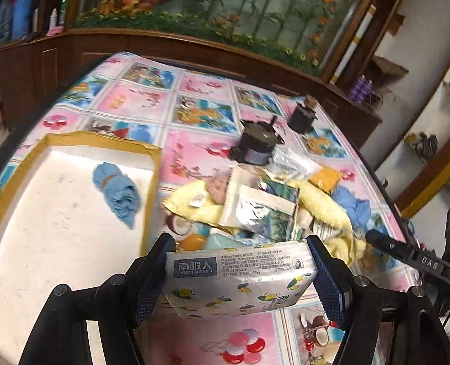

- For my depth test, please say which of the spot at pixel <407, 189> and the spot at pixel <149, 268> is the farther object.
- The spot at pixel <407, 189>
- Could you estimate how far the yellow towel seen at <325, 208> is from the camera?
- 25.7cm
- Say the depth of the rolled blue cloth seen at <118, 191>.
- 20.4cm
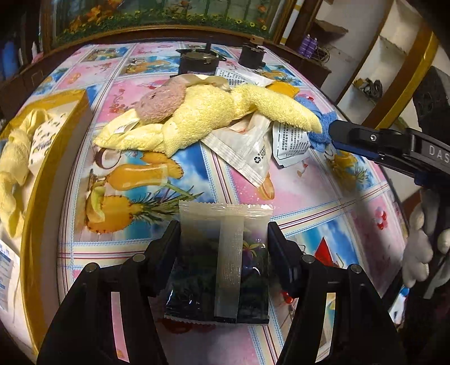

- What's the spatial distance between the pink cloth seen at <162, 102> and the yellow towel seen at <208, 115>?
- 4.5cm
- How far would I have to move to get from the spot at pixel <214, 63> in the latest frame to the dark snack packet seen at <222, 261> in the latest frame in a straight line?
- 23.7cm
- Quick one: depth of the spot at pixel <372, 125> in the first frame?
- 140.3cm
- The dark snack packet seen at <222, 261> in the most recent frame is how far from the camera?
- 8.6cm
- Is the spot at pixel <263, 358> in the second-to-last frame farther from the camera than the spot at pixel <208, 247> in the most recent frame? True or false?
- True
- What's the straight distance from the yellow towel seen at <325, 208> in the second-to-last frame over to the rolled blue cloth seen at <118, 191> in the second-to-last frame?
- 24.9cm
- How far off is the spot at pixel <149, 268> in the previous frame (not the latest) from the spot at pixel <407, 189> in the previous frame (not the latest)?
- 152.3cm
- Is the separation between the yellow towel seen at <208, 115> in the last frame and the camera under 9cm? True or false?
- False
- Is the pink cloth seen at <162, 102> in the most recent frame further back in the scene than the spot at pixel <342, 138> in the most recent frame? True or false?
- True
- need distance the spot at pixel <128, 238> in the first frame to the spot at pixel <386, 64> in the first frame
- 189.5cm
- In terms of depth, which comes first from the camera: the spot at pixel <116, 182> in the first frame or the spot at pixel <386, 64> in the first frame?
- The spot at pixel <116, 182> in the first frame
